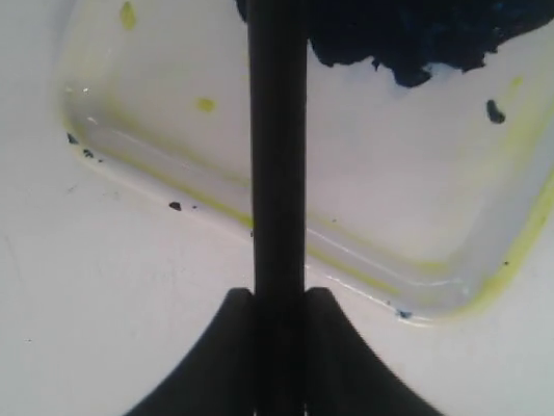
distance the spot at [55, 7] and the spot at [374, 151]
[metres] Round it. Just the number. 0.14
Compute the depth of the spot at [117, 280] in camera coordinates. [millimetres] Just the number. 221
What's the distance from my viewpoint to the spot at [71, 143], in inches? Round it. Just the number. 8
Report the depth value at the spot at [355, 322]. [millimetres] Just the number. 216
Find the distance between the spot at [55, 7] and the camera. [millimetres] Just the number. 206
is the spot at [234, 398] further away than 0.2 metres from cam No
